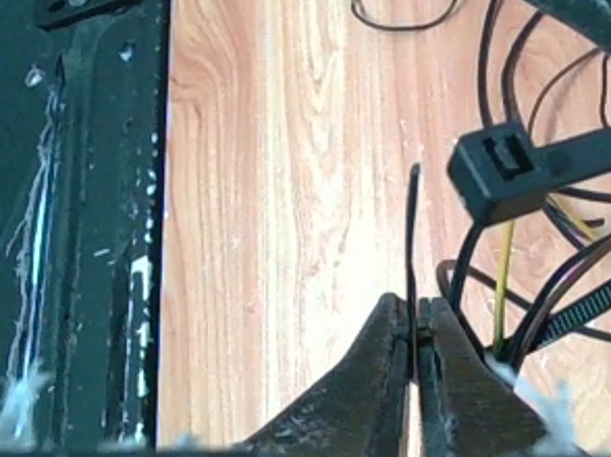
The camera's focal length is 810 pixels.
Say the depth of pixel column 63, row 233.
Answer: 40.8 centimeters.
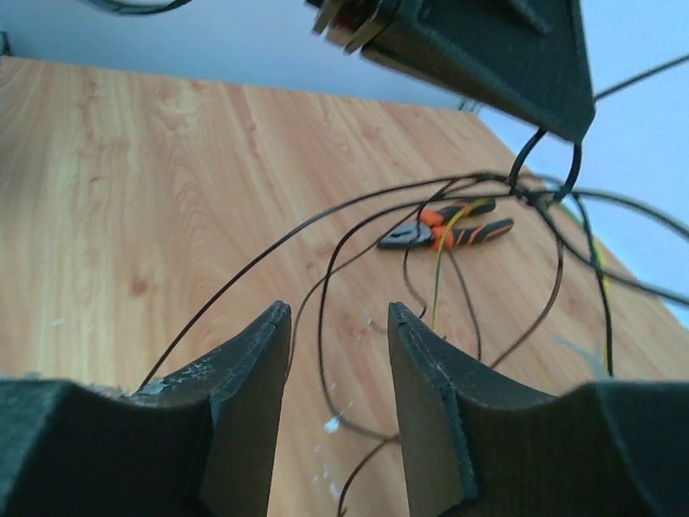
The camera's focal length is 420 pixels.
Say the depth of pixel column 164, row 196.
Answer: 38.7 centimeters.
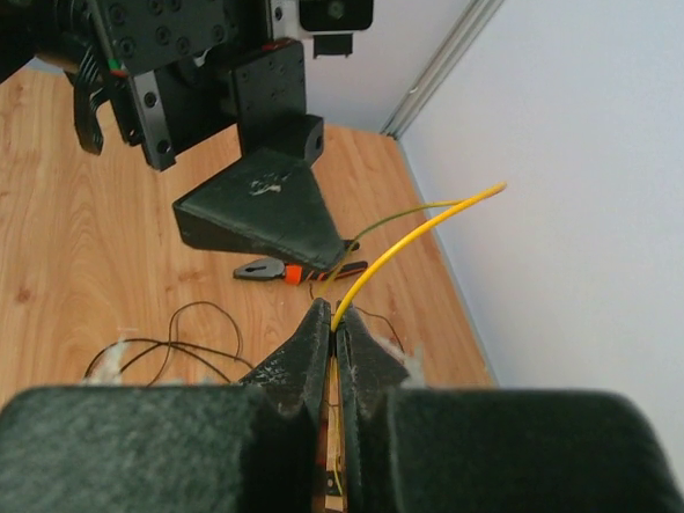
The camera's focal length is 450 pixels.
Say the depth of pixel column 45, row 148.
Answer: 54.8 centimeters.
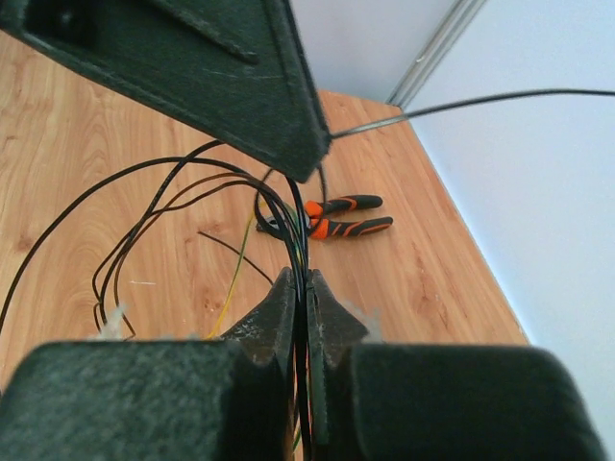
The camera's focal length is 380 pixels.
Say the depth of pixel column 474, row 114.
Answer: 64.0 centimeters.
